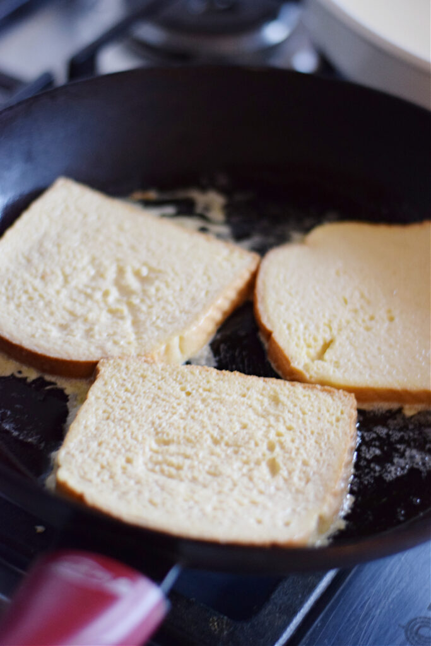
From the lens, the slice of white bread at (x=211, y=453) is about 38 centimetres away.
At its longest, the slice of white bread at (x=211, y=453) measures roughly 11 centimetres.
